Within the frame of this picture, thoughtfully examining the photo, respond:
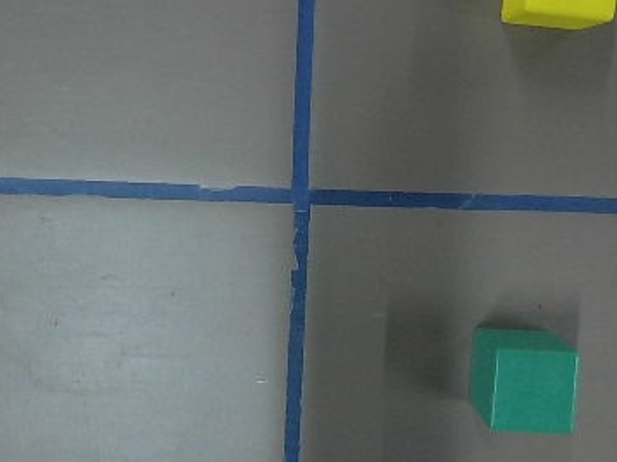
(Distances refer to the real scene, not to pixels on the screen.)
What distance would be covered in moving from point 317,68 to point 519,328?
20.6 centimetres

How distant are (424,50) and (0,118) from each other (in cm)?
26.0

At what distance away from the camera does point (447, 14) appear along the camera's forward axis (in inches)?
19.02

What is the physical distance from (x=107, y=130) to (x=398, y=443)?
270mm

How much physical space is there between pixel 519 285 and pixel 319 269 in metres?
0.126

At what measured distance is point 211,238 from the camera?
19.41 inches

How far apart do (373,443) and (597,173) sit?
0.723 feet

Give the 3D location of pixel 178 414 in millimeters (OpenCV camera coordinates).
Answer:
(-83, 117, 507)

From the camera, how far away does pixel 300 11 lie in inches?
18.80

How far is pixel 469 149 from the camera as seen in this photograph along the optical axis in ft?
1.624

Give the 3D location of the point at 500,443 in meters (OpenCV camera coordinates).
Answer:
(0.123, 0.137, 0.522)

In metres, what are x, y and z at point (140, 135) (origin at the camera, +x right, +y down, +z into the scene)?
(-0.102, -0.058, 0.482)

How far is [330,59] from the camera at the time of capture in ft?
1.583

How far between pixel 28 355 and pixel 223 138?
0.602ft

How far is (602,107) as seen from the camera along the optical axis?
0.497 metres

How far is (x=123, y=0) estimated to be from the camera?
47.0cm

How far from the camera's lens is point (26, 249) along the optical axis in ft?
1.598

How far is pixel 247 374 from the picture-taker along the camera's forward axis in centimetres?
50.6
